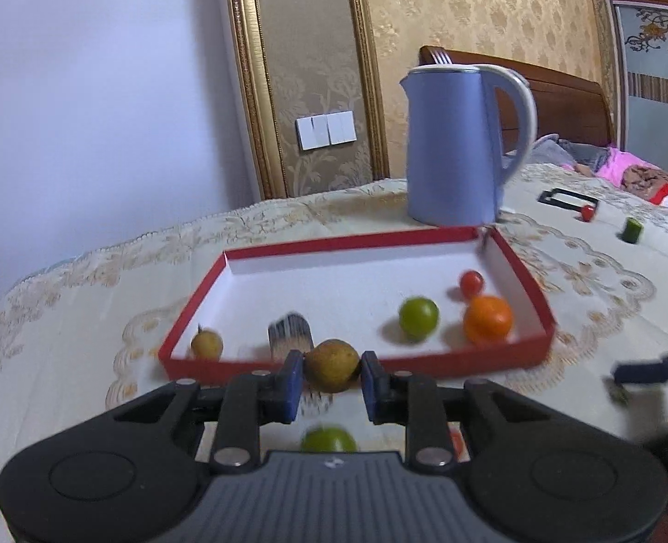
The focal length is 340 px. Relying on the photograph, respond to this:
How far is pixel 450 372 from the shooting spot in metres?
0.228

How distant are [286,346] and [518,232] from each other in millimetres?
365

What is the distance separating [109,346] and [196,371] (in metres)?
0.157

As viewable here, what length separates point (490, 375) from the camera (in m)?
0.231

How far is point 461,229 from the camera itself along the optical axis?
0.375 meters

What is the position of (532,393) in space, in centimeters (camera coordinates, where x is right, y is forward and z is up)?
(14.4, 20.9, -8.8)

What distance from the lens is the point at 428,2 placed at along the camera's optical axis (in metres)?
0.922

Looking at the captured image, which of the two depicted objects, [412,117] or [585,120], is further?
[585,120]

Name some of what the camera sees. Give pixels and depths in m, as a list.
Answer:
- small yellow-brown fruit (333, 365): 0.147 m
- tabletop (89, 306): 0.391 m

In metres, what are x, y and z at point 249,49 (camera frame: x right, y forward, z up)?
(-0.207, 0.701, 0.547)

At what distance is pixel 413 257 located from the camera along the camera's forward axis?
387 millimetres

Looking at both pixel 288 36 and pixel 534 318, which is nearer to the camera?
pixel 534 318

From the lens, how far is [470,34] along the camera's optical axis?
1.051 m

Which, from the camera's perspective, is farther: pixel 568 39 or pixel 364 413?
pixel 568 39

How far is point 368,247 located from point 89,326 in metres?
0.362

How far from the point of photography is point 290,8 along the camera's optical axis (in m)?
0.718

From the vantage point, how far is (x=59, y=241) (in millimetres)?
720

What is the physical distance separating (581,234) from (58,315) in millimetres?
768
